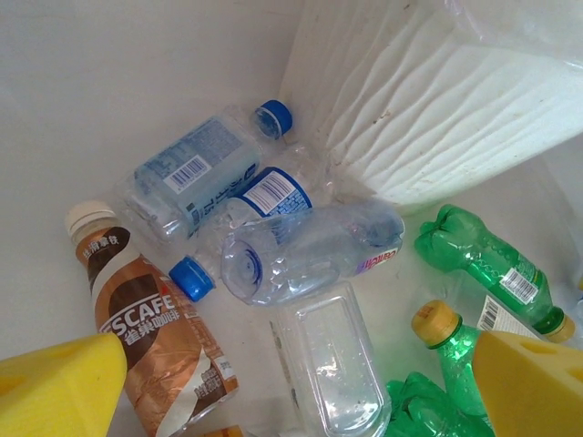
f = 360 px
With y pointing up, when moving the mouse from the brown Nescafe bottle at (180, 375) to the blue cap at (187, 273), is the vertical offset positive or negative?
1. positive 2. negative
1.
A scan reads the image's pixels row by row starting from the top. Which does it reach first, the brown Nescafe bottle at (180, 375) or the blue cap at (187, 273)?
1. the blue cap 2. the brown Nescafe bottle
1.
